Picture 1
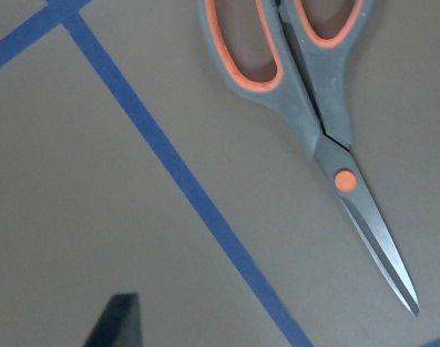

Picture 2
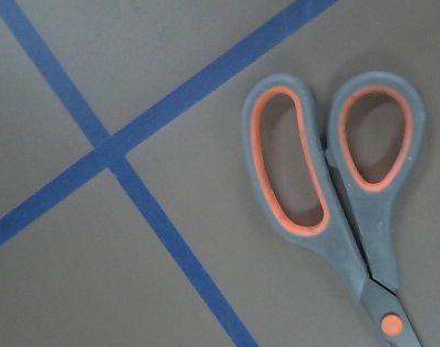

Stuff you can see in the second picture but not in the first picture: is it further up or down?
up
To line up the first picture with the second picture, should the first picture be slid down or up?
down
